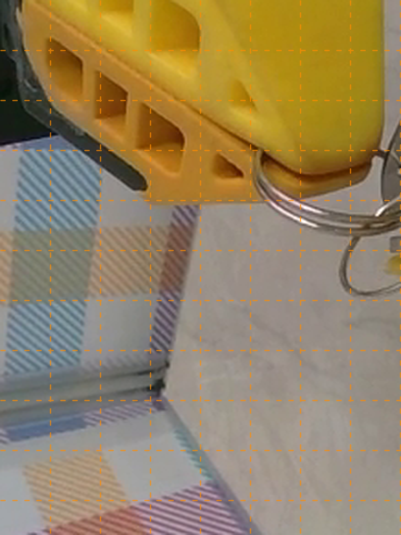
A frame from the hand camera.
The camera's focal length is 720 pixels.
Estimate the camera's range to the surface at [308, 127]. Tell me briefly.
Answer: 9.9 centimeters, roughly.
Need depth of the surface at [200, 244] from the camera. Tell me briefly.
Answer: About 73.3 centimeters from the camera.
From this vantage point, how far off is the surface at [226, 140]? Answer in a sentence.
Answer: The camera is 10.6 centimeters from the surface at [226, 140].
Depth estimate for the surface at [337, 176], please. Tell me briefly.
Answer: Maybe 10.3 centimeters.
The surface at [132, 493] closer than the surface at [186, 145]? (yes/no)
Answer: No
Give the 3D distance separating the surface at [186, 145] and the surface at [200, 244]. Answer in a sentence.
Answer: It's about 62.0 centimeters.
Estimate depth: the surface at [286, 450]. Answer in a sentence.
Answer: The depth is 62.4 centimeters.
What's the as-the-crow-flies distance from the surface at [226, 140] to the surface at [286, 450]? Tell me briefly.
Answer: Around 55.2 centimeters.
